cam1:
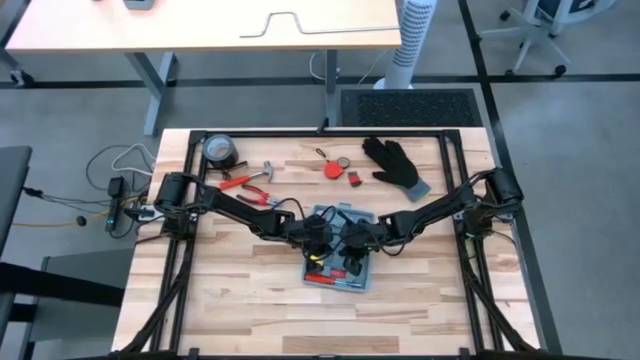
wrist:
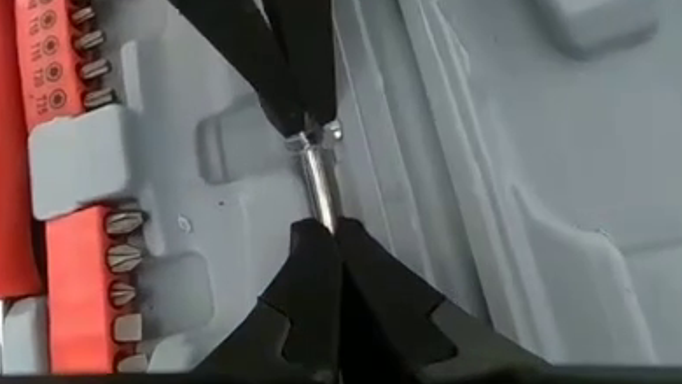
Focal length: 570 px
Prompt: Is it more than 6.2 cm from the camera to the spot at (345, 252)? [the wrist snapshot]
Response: Yes.

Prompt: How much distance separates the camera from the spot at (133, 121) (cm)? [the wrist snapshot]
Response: 13.1 cm.

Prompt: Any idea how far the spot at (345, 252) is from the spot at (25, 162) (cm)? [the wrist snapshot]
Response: 9.4 cm.

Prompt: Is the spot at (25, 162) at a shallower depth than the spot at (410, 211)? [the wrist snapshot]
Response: No.

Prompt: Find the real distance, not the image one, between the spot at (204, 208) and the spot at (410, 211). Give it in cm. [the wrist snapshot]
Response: 4.7 cm.

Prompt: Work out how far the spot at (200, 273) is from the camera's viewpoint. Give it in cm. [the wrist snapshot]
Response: 12.6 cm.

